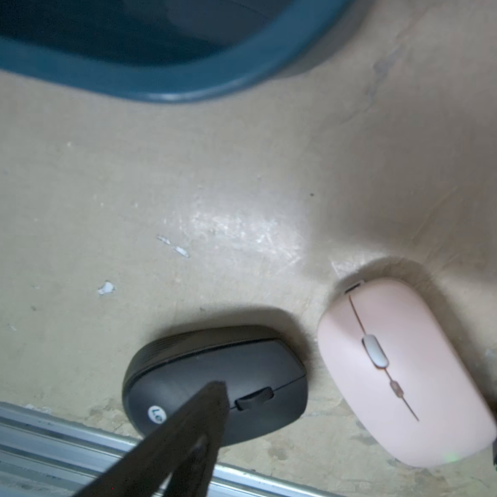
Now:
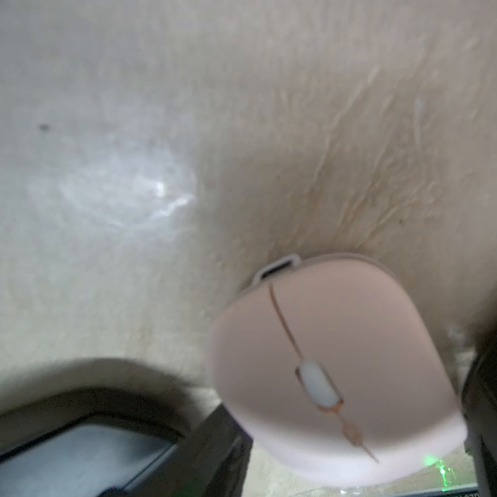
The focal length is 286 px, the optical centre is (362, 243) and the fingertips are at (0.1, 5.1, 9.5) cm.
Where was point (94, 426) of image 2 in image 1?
[275, 343]
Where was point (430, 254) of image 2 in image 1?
[476, 287]
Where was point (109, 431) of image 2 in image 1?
[280, 348]
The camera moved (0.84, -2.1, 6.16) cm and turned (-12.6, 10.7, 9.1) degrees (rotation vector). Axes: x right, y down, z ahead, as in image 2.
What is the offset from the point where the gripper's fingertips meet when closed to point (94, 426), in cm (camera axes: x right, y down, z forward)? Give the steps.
Match in image 1: (275, 343)
Lens distortion: small
With the camera's turn undone = (275, 343) rotated by (12.6, -10.7, -9.1) degrees = (232, 298)
Parallax in x = 232 - 94 = 138 px
Pixels from centre = 232 - 362 = -130 px
Depth = (focal length × move right - pixels from centre × move ahead) / parallax = (286 × 0.84 - (-130) × 6.16) / 138 = (240.24 - (-800.8)) / 138 = 1041.04 / 138 = 7.5 cm
Right of the camera ≈ -7.1 cm
Down from the camera ≈ 4.5 cm
From the fingertips = (right, down, depth) - fingertips = (-7.1, 4.5, 7.5) - (0.1, 5.1, 9.5) = (-7.2, -0.6, -2.0) cm
Would the fingertips close on that exact spot? no
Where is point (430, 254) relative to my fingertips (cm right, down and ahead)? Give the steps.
Match in image 1: (476, 287)
Lens distortion: small, but non-square pixels can throw off triangulation
Estimated depth ≈ 8.2 cm
Right of the camera = (x - centre x) × depth / focal length = (430 - 362) × 8.2 / 286 = 1.9 cm
Down from the camera = (y - centre y) × depth / focal length = (254 - 243) × 8.2 / 286 = 0.3 cm
From the fingertips = (right, down, depth) - fingertips = (1.9, 0.3, 8.2) - (0.1, 5.1, 9.5) = (1.8, -4.8, -1.3) cm
Would the fingertips close on that exact spot? no
